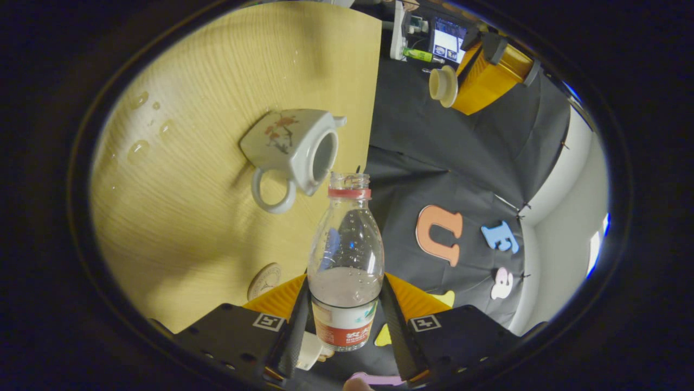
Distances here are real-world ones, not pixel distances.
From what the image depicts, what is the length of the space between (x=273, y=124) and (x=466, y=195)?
1136 millimetres

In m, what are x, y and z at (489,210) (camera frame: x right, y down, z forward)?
(0.961, 0.085, 0.887)

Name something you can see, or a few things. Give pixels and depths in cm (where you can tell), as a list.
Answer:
- wooden table (190, 82)
- round coaster (263, 279): 18.8 cm
- white teapot (293, 146): 8.0 cm
- teapot lid (443, 86)

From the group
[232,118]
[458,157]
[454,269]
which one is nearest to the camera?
[232,118]

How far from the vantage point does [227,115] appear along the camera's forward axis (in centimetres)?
7.3

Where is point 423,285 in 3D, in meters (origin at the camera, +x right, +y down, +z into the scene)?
(0.312, 0.403, 0.588)

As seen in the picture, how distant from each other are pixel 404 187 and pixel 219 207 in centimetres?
84.8

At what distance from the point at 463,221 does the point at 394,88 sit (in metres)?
0.895

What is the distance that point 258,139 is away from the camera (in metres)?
0.087

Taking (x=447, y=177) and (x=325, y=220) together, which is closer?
(x=325, y=220)

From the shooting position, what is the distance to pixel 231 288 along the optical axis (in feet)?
0.408

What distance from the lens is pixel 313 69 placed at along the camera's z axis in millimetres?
128

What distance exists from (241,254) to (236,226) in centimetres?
3.9

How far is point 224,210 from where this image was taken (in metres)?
0.104

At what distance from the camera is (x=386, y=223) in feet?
2.367

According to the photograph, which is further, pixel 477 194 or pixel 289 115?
pixel 477 194

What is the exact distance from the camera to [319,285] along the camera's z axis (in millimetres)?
102

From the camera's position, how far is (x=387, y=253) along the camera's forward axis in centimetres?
65.0
